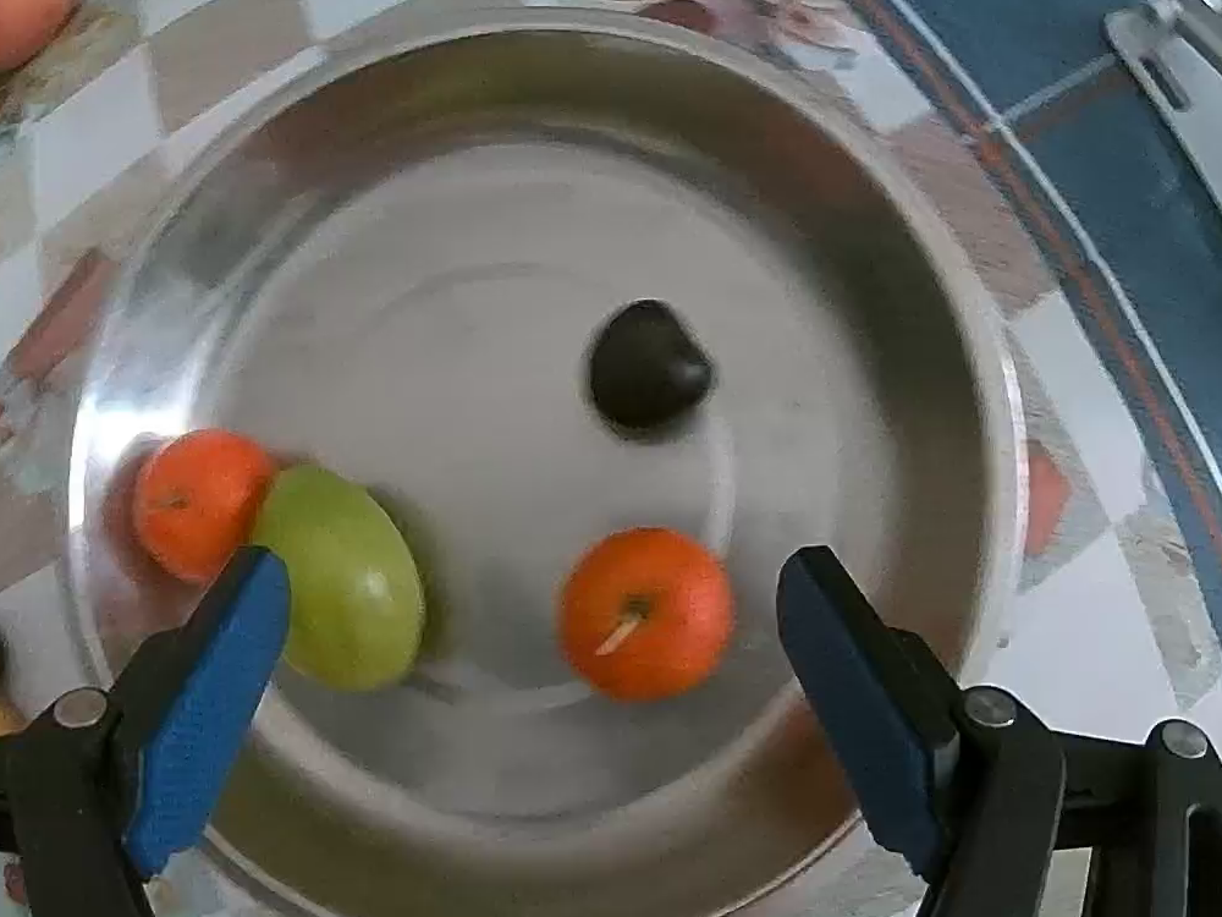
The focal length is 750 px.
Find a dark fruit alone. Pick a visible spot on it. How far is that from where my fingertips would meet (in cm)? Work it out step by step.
Where the fingertips would meet: pixel (534, 564), depth ≈ 12.9 cm
Dark fruit alone: pixel (650, 374), depth ≈ 15.7 cm
Forward = object depth - fingertip depth = 15.7 - 12.9 = 2.8 cm
Right of the fingertips ≈ 2.5 cm
Down from the fingertips ≈ -3.3 cm
Distance = √(forward² + right² + down²) = √(2.8² + 2.5² + (-3.3)²) = 5.0 cm
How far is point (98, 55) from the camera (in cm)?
25.9
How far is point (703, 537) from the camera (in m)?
0.167
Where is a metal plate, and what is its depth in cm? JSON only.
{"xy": [379, 281], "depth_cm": 20.1}
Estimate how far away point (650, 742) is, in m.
0.155
